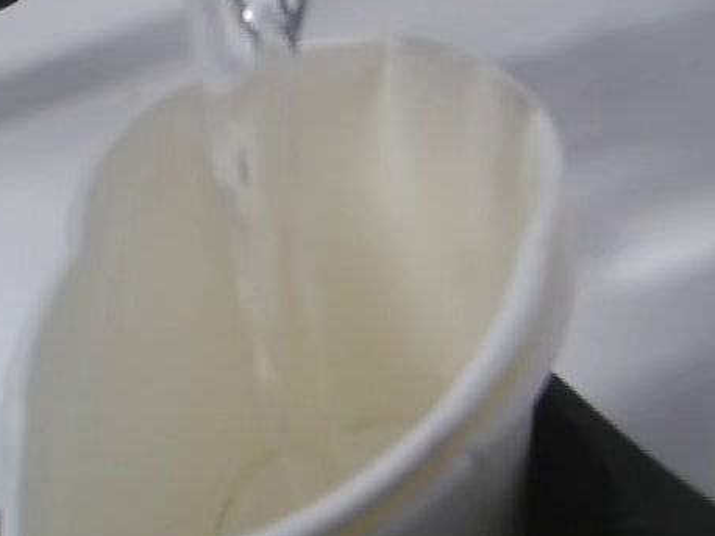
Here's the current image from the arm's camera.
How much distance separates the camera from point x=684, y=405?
20.3 cm
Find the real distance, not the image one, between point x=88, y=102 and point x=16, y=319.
15.5 cm
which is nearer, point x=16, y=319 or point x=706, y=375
point x=706, y=375
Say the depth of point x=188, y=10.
45.2 cm
